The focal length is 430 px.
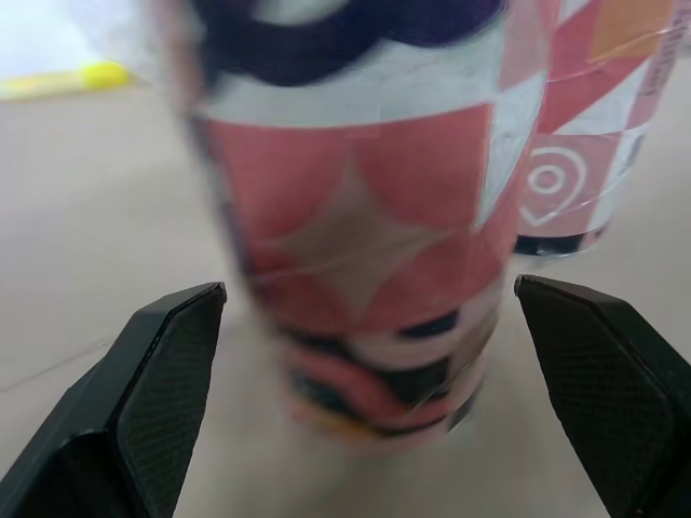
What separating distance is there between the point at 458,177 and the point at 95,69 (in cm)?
51.2

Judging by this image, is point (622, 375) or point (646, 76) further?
point (646, 76)

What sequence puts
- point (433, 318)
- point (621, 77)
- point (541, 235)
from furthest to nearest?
1. point (541, 235)
2. point (621, 77)
3. point (433, 318)

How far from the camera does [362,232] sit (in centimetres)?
6.9

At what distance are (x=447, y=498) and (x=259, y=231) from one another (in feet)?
0.234

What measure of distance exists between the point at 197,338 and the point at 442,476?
0.064 m

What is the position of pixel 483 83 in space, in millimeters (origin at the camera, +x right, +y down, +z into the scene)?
(20, -25, 61)

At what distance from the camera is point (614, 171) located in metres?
0.150

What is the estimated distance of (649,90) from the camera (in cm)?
13.2

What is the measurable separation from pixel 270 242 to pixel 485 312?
4.9cm

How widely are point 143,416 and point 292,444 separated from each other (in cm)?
5.4

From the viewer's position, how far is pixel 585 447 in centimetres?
7.5

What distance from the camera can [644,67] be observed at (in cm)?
12.5

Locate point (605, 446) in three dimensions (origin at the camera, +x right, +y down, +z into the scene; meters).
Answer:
(0.043, 0.031, 0.070)

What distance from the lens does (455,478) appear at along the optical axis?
0.096 m

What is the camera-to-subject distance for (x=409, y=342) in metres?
0.083

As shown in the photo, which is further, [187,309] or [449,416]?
[449,416]

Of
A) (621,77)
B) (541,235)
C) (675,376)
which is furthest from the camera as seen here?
(541,235)

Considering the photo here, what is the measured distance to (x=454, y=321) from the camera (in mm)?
84

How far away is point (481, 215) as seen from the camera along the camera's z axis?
0.237ft

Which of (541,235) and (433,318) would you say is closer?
(433,318)

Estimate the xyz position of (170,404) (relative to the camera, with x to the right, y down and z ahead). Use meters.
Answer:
(-0.029, 0.024, 0.069)

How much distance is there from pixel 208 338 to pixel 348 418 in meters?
0.039
